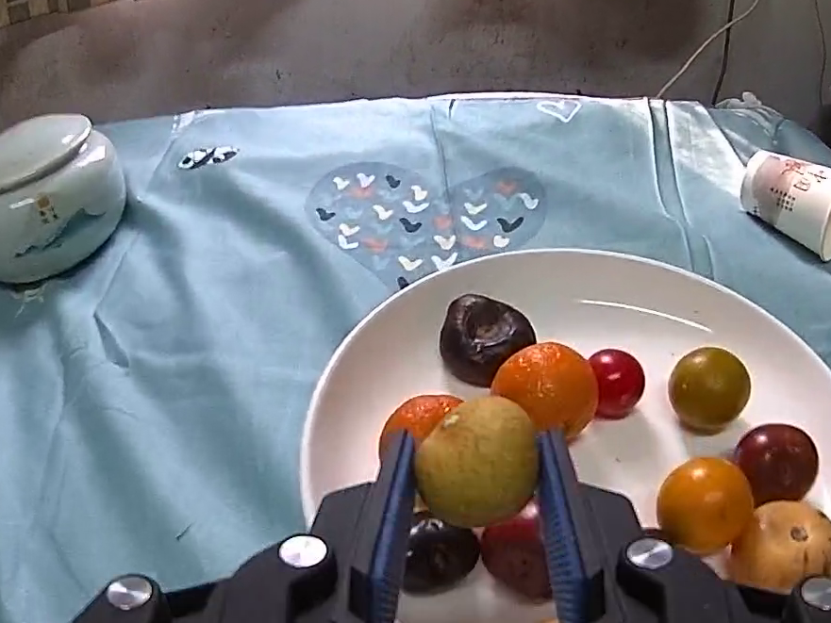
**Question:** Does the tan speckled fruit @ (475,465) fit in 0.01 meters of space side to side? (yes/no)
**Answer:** no

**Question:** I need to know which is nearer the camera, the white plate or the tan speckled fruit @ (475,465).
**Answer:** the tan speckled fruit

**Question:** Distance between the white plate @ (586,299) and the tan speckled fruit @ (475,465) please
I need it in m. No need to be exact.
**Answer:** approximately 0.22 meters

